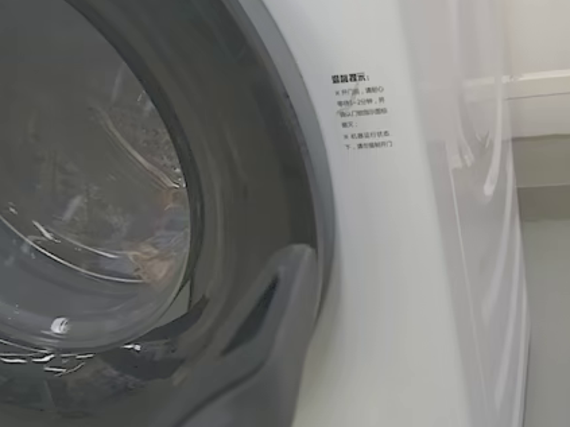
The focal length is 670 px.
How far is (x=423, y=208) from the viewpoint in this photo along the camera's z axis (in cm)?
37.9

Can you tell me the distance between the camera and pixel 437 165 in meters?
0.382

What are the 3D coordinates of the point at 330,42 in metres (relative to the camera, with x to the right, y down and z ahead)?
(0.024, -0.092, 0.353)

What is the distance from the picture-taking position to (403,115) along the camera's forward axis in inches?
14.06

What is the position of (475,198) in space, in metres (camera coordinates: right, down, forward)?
(0.142, -0.010, 0.482)

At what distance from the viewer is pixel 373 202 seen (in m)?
0.390

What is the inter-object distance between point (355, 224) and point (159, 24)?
15.7 centimetres

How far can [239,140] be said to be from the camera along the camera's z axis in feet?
1.196

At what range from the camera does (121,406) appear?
1.677 ft

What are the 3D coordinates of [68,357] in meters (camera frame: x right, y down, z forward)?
(-0.155, 0.104, 0.534)

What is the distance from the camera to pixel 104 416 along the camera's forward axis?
0.521 m

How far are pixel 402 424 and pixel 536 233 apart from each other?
664 millimetres

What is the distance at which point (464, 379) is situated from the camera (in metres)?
0.431

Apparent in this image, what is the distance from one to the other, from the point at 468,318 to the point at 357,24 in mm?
221

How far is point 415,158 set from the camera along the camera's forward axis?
0.366 m

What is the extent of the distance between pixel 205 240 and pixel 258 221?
0.164 ft

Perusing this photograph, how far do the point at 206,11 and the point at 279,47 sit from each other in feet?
0.145
